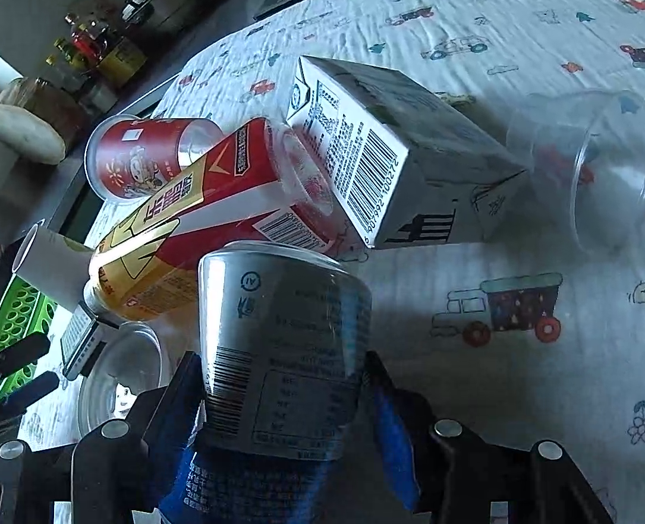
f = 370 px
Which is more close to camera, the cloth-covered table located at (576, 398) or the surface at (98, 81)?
The cloth-covered table located at (576, 398) is the nearer one.
